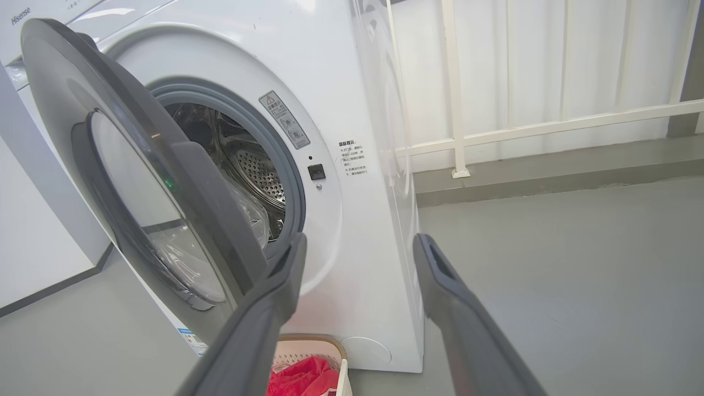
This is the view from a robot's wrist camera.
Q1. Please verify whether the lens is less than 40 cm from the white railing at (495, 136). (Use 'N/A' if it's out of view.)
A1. no

